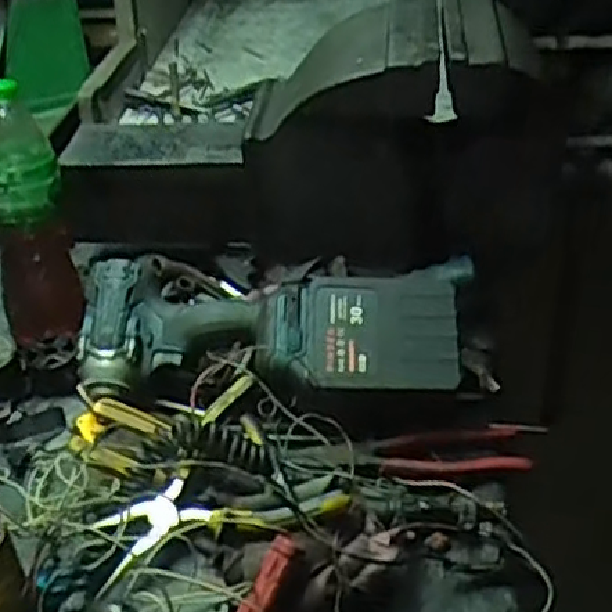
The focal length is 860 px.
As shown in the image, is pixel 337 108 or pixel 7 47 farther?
pixel 7 47

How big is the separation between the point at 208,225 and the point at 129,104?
485mm

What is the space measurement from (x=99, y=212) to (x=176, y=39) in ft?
2.638

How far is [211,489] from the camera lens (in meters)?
0.633

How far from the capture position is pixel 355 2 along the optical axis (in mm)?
1750

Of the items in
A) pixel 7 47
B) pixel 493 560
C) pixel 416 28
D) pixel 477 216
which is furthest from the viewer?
pixel 7 47

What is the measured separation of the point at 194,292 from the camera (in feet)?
3.071

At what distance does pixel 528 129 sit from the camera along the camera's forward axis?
83.0 cm

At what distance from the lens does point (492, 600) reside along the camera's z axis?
634 millimetres

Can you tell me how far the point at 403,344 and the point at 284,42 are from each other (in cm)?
97.0

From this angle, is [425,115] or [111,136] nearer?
[425,115]

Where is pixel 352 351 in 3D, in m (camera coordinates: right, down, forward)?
(0.039, 0.038, 0.728)

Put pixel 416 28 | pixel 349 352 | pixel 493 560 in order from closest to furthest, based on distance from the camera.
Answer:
pixel 493 560 → pixel 349 352 → pixel 416 28

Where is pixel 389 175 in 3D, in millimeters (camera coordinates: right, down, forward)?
(83, -130, 857)

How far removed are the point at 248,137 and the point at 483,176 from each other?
0.242 meters

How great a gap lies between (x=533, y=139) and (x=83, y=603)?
581mm

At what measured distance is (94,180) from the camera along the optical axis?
0.898 meters

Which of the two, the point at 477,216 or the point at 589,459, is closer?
the point at 477,216

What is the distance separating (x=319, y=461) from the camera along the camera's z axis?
70.4 cm

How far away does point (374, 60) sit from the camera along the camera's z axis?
30.93 inches

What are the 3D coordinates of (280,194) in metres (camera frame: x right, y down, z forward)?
(-0.027, -0.116, 0.891)

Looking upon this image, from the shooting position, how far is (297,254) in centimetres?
93.4

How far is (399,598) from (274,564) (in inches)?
4.33
